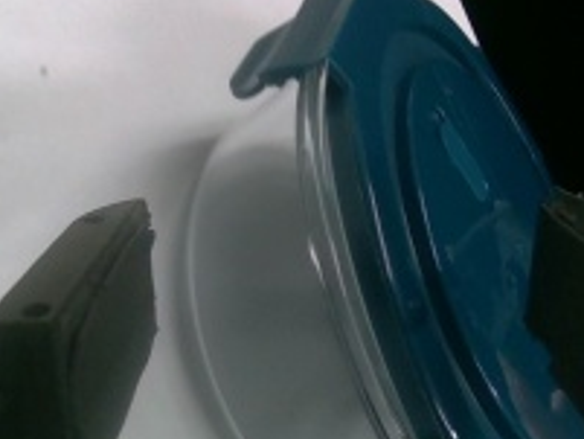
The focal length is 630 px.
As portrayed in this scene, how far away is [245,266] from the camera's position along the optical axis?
175 mm

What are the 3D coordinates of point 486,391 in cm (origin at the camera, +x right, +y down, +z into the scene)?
(3.7, 3.3, 12.2)

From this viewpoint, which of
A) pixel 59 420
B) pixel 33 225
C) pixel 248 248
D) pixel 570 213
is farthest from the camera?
pixel 248 248

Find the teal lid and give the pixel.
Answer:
(451,190)

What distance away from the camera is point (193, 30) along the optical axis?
201 millimetres

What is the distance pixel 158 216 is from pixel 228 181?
27mm

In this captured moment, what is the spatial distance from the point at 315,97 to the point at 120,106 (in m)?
0.064

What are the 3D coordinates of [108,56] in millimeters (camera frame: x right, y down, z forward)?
(-49, -43, 166)

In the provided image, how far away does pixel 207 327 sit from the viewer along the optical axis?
16.5 centimetres

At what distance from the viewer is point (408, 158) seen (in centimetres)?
14.1

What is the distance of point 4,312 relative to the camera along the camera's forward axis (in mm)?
64

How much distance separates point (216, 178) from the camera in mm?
182

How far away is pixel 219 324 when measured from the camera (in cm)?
16.7

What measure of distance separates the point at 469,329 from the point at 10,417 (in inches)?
3.49

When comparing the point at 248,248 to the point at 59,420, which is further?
the point at 248,248

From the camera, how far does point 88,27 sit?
16.4 centimetres

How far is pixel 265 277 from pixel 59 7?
8.9cm

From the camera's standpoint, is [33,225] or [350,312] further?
[33,225]
